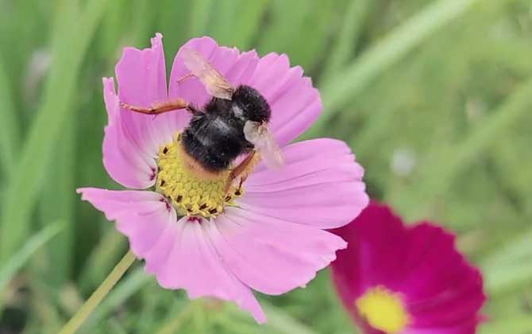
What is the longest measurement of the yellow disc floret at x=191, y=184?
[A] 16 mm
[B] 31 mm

A

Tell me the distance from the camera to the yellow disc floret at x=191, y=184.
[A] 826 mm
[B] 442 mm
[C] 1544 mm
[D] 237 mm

D

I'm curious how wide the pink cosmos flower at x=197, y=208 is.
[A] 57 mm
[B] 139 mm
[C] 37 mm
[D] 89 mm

A

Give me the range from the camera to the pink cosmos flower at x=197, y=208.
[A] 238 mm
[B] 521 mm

A

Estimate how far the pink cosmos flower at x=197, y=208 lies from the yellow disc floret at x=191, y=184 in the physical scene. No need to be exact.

5 mm

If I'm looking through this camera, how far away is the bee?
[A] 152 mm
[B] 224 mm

B

